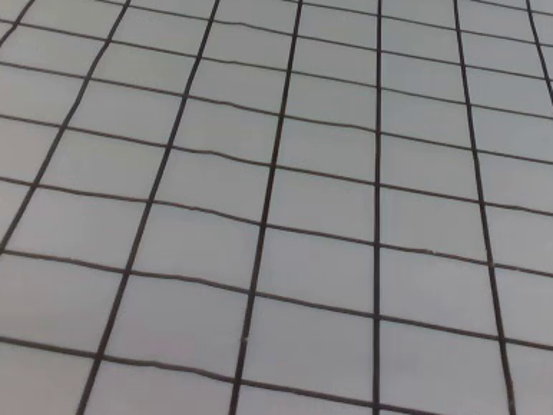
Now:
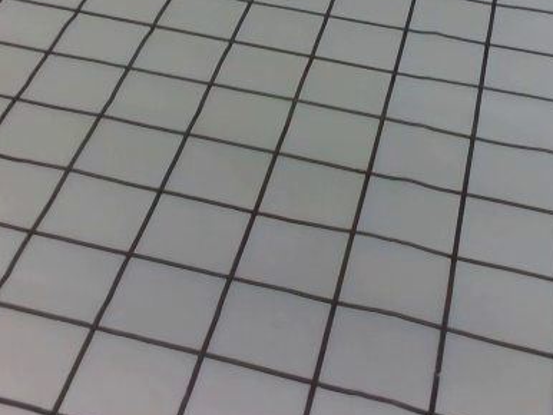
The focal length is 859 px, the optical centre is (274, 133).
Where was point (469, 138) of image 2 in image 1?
[277, 115]
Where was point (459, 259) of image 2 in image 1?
[268, 226]
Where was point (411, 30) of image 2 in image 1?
[217, 21]
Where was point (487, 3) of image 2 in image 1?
[294, 1]
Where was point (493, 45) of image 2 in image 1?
[300, 36]
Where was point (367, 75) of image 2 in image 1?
[169, 58]
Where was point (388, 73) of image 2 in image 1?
[192, 57]
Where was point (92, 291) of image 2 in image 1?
out of view
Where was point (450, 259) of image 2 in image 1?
[259, 227]
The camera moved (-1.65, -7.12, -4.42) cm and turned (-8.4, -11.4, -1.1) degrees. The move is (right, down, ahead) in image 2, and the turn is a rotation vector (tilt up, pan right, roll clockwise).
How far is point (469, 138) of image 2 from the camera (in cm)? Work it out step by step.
Same point in image 1: (277, 115)
Lens distortion: small
Corrected for the turn = (277, 115) rotated by (8.4, 11.4, 1.1) degrees = (454, -13)
Parallax in y = -13 - 138 = -151 px
Pixels from centre = -13 - 133 = -146 px
Depth = (focal length * move down - pixels from centre * move ahead) / parallax = (859 * (-7.12) - (-146) * (-4.42)) / (-151) = (-6116.08 - 645.32) / (-151) = -6761.4 / (-151) = 44.8 cm
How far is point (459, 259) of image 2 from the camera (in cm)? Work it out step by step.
Same point in image 1: (268, 226)
Lens distortion: small
Corrected for the turn = (268, 226) rotated by (8.4, 11.4, 1.1) degrees = (440, 101)
Parallax in y = 101 - 259 = -158 px
Pixels from centre = 101 - 133 = -32 px
Depth = (focal length * move down - pixels from centre * move ahead) / parallax = (859 * (-7.12) - (-32) * (-4.42)) / (-158) = (-6116.08 - 141.44) / (-158) = -6257.52 / (-158) = 39.6 cm
